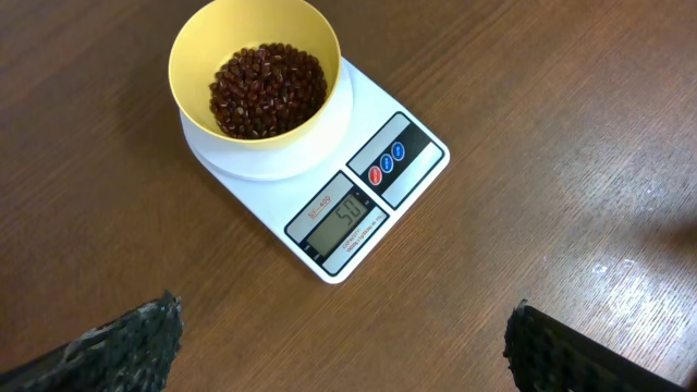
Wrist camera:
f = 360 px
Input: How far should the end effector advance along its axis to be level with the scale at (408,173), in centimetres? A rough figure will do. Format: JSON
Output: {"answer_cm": 20}
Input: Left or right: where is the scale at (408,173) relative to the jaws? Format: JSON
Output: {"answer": "right"}
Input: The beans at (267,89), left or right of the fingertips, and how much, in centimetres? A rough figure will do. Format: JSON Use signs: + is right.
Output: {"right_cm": -6}
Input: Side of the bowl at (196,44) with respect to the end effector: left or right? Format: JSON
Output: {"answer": "left"}
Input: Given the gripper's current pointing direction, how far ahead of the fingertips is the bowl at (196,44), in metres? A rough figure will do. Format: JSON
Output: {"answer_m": 0.21}
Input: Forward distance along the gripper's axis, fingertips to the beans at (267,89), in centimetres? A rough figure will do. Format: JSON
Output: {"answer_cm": 21}
